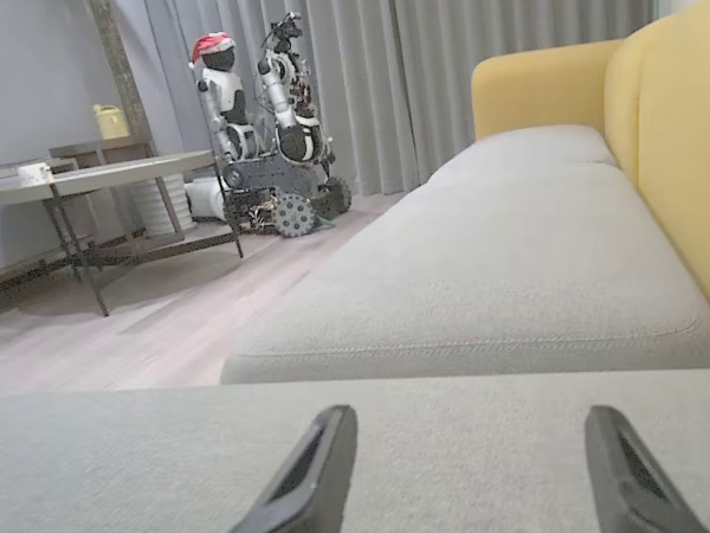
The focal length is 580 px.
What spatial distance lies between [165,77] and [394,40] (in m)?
1.462

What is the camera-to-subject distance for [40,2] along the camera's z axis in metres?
3.254

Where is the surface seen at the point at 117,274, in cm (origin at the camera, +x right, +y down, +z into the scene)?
(-101.9, 5.1, 281.3)

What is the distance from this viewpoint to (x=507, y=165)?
5.138 feet

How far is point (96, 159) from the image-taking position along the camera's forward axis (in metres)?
2.978

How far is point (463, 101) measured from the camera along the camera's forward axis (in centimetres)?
358.6

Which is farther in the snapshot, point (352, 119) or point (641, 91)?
point (352, 119)

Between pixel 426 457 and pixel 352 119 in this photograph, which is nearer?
pixel 426 457

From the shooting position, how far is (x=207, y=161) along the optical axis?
242.9 centimetres

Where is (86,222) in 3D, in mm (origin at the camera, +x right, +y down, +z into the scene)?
(-1196, -180, 2983)

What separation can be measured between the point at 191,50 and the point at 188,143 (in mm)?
545

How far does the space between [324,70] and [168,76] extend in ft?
3.301

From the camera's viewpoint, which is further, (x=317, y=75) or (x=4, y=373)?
(x=317, y=75)

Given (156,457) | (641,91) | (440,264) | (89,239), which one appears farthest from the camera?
(89,239)

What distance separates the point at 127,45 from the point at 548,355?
12.086 ft

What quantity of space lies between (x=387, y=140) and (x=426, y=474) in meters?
3.598

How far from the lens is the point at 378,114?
12.323 ft

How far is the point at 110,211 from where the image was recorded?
10.730 ft

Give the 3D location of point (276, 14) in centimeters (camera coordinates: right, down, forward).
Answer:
(-42.0, -142.3, 379.6)

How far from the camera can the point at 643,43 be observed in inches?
58.57

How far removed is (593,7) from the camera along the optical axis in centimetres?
323.2

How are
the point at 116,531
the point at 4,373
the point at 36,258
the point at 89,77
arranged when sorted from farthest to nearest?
1. the point at 89,77
2. the point at 36,258
3. the point at 4,373
4. the point at 116,531

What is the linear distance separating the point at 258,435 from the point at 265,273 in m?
2.050
